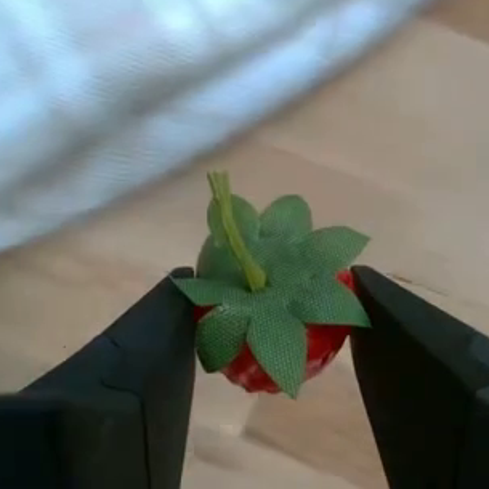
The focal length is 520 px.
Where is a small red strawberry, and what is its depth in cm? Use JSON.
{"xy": [270, 332], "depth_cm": 8.7}
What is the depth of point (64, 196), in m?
0.137
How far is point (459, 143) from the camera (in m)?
0.139
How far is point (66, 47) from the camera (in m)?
0.111
